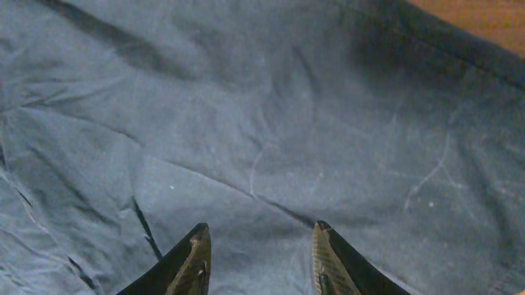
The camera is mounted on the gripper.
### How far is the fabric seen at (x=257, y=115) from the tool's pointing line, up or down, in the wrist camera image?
up by 0.7 in

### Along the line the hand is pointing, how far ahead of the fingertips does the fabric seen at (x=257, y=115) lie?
3.7 in

